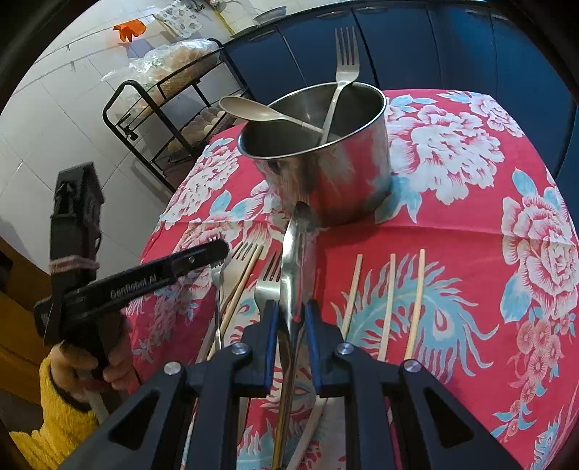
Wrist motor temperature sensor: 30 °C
(1) what depth is the point at (470, 231) at
Reply in plain English.
Solution: Around 129mm.
(2) Give me the depth of the steel pot at (325, 169). Reply in plain English.
Solution: It's 131mm away.
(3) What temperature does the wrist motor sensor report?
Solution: The wrist motor sensor reports 30 °C.
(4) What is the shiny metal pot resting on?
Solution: The metal pot is on the red floral cloth.
(5) Length of the straight line joining the metal spoon at (295, 260) and the steel pot at (325, 169)? Reply in plain English.
Solution: I get 60mm.
(6) So how far is the beige spoon at (253, 110) from the point at (470, 231)? Reply in plain English.
Solution: They're about 210mm apart.
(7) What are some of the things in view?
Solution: Metal pot, forks, spoons, chopsticks, floral cloth, wire rack
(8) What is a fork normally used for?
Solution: Picking up and eating food
